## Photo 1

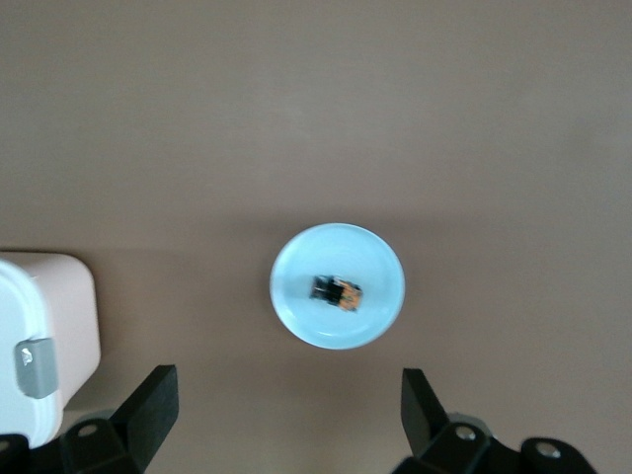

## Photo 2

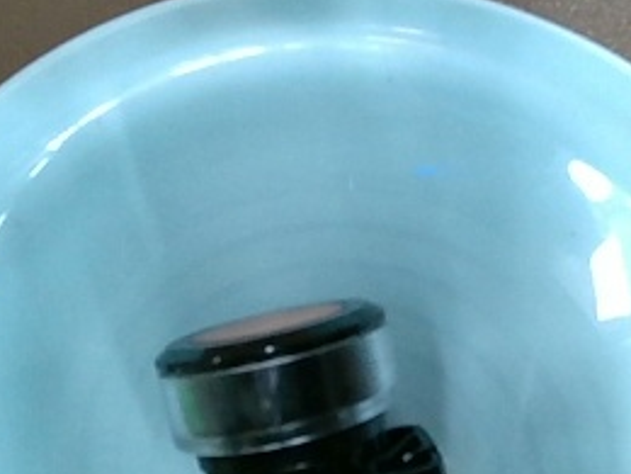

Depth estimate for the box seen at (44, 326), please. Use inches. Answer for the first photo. 16.3
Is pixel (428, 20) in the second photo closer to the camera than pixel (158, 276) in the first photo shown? Yes.
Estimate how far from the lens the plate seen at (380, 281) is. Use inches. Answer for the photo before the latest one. 21.5
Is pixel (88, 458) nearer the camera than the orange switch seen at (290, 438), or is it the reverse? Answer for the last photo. orange switch seen at (290, 438)
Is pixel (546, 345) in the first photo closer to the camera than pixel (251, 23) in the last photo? No.
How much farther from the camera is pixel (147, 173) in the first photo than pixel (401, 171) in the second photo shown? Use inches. 14.3
